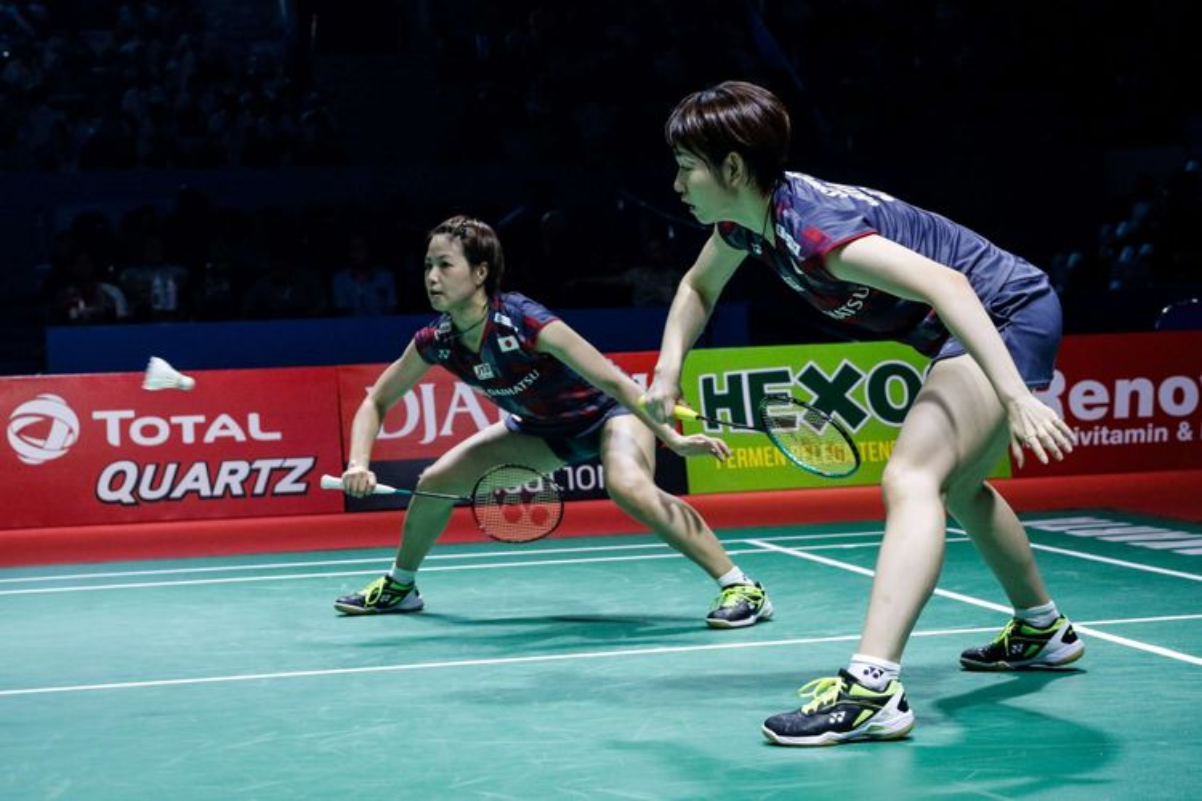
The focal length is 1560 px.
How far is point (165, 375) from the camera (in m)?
6.016
